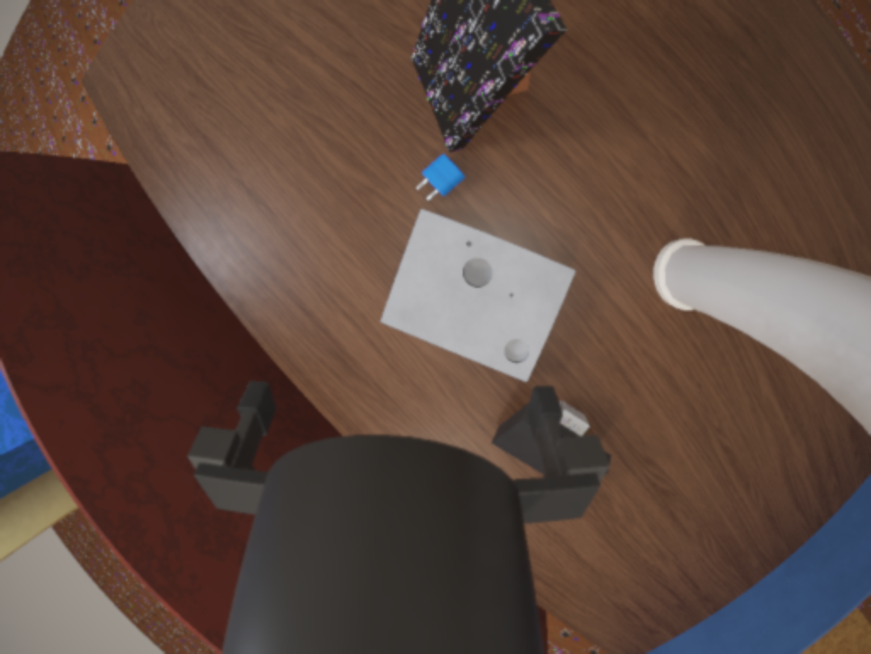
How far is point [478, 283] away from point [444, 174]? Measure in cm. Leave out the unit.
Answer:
13.8
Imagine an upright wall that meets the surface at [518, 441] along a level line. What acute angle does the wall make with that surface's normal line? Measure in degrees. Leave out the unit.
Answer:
35
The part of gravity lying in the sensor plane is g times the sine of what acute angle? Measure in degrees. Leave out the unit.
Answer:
15
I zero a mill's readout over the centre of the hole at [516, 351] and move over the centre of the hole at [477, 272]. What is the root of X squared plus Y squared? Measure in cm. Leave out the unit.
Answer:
10.5
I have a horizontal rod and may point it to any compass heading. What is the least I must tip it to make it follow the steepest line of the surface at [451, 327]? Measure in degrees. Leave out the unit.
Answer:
0
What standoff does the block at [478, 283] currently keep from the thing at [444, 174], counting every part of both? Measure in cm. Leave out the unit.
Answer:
1.3
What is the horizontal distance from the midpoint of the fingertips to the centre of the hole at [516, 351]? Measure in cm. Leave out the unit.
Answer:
8.7
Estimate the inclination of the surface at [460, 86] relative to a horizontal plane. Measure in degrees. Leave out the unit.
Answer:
67
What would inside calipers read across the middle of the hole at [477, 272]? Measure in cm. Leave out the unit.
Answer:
3.5
